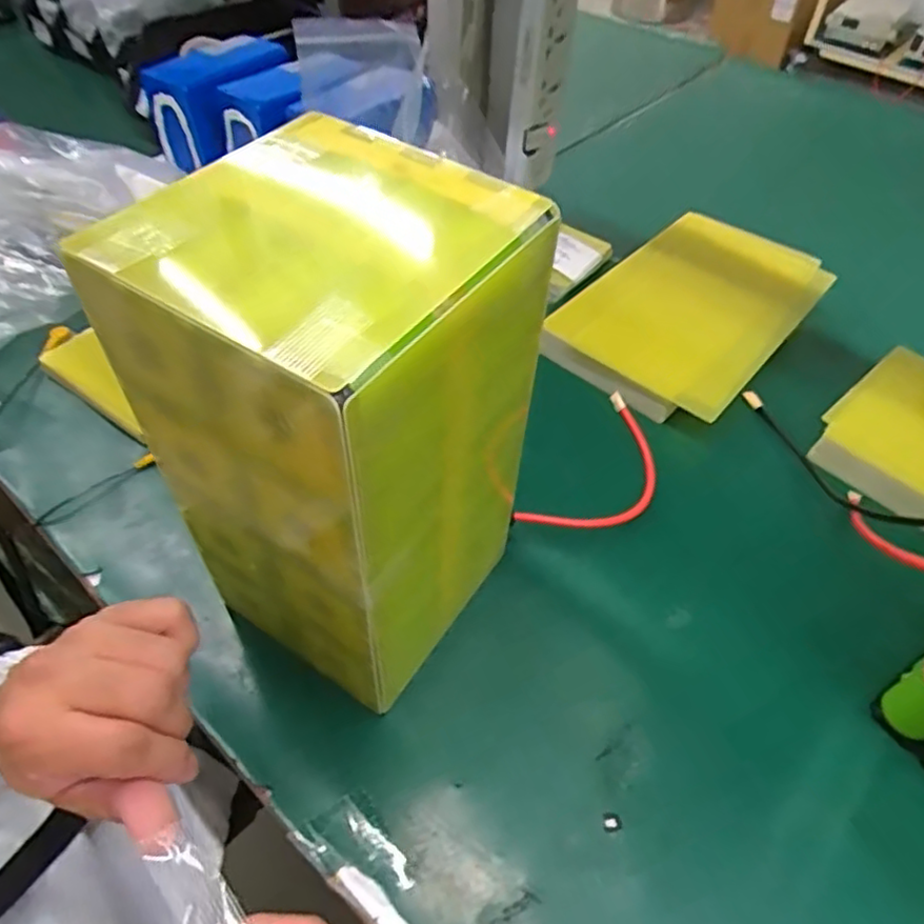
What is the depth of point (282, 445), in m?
0.29
